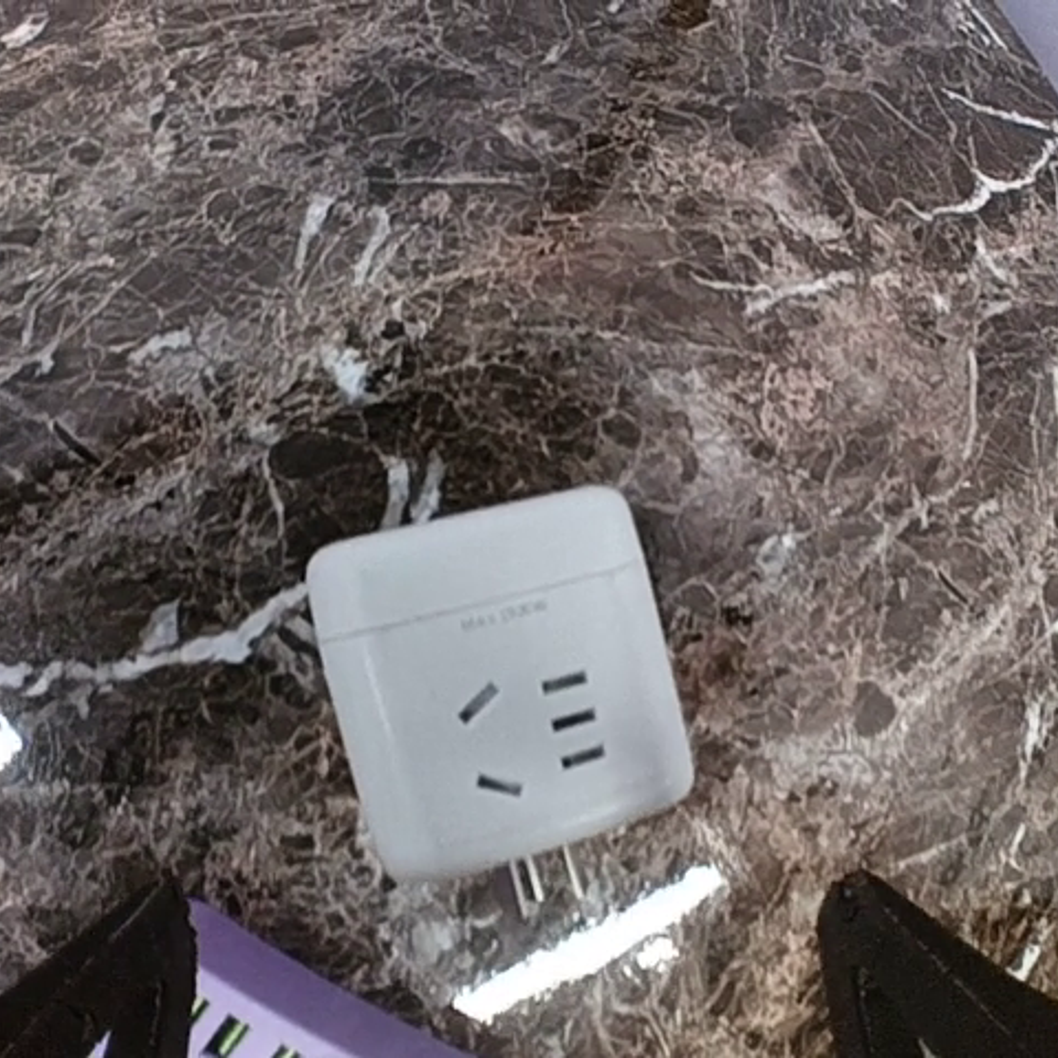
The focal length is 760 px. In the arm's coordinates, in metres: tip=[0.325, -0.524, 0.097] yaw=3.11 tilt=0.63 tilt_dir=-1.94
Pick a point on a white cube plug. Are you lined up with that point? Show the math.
White cube plug: at (497, 662)
Where the gripper would land if lowered vertically: (485, 889)
Offset right in the picture ≈ 0.002 m
Offset up in the picture ≈ 0.037 m
Picture right, in the arm's axes = (cos(yaw), sin(yaw)) = (cos(3.11), sin(3.11)) = (-1.000, 0.032)
Picture up, in the arm's axes = (-sin(yaw), cos(yaw)) = (-0.032, -1.000)
Move = offset right × picture right + offset up × picture up = 0.002 × (-1.000, 0.032) + 0.037 × (-0.032, -1.000) = (-0.003, -0.037) m
Goal = tip + move = (0.325, -0.524) + (-0.003, -0.037) = (0.322, -0.561) m
Length of the move = √((-0.003)² + (-0.037)²) = 0.037 m
Lined up (within 0.02 m)? 0.037 ≥ 0.02, so no
